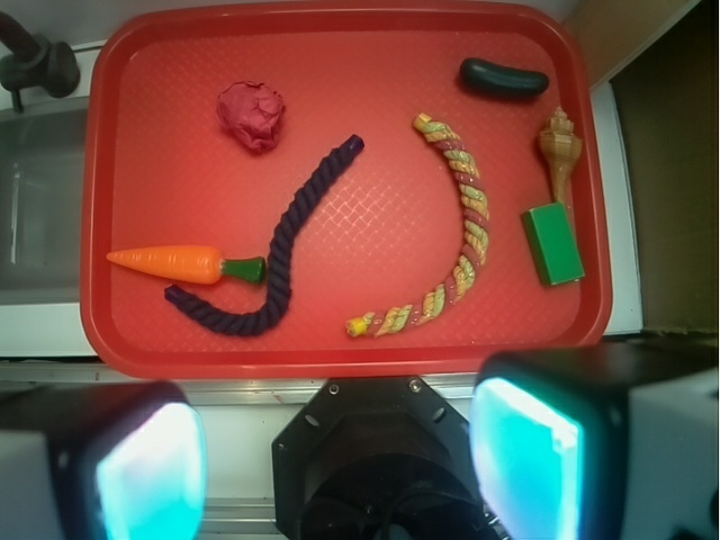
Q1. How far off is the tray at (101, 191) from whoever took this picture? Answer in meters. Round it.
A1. I'd say 0.27 m.

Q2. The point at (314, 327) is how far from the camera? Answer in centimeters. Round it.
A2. The point at (314, 327) sits about 27 cm away.

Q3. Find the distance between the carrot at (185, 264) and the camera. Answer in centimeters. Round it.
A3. Maybe 26 cm.

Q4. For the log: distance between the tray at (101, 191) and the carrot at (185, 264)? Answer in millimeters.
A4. My estimate is 88 mm.

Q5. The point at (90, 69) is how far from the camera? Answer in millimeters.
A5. Roughly 300 mm.

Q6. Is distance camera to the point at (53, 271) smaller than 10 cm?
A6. No

